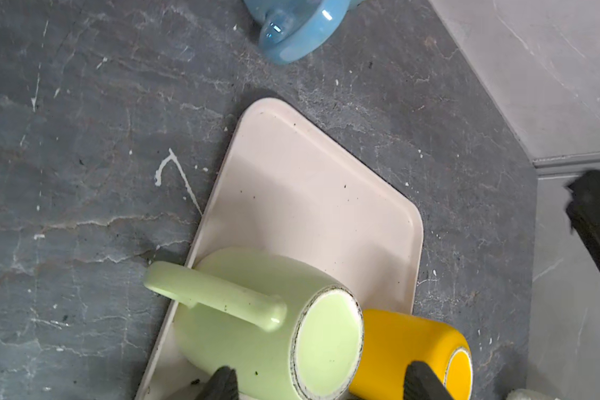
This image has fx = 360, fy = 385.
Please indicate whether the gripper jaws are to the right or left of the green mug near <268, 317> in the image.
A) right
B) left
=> A) right
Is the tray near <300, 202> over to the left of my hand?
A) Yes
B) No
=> A) Yes
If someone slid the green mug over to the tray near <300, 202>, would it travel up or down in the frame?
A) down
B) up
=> B) up
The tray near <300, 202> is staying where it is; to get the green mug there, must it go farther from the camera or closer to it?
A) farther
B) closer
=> A) farther
